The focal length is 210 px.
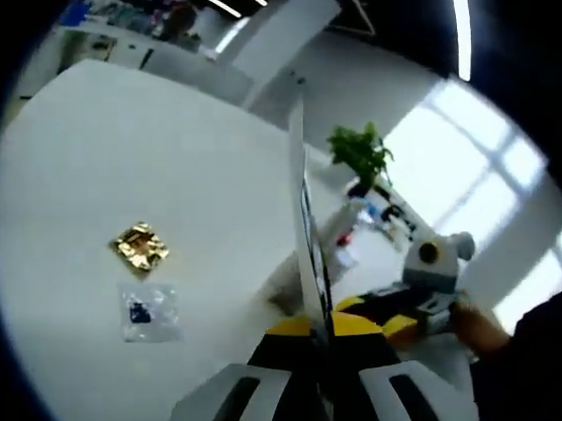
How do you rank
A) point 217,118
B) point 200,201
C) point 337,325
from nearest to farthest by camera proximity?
1. point 337,325
2. point 200,201
3. point 217,118

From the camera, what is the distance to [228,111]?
896mm

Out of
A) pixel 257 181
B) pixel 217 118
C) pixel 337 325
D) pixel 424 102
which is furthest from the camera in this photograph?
pixel 424 102

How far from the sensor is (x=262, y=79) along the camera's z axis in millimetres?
2467

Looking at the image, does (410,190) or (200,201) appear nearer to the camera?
(200,201)

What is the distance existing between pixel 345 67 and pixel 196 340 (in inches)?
129.48

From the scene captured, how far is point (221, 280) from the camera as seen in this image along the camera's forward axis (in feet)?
0.854

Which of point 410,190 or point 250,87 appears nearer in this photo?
point 250,87

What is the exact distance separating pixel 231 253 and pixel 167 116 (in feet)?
1.493

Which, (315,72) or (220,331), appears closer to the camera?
(220,331)

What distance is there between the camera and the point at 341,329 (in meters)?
0.080

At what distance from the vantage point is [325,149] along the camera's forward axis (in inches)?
103.44

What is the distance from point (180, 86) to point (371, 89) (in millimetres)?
2391

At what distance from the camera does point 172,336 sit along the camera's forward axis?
0.547 ft

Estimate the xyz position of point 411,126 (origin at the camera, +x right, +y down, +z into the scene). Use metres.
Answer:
(1.456, -0.999, 1.995)

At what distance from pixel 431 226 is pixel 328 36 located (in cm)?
327.0

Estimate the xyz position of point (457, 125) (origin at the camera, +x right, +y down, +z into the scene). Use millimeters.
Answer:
(1935, -1021, 1676)

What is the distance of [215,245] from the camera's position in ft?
0.989

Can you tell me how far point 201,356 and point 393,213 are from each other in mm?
1377

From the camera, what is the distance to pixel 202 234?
0.301 metres

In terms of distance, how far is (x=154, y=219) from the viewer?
0.262 metres

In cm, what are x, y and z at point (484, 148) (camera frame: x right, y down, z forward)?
(218.8, -74.3, 148.5)

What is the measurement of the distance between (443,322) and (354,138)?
1.013 m
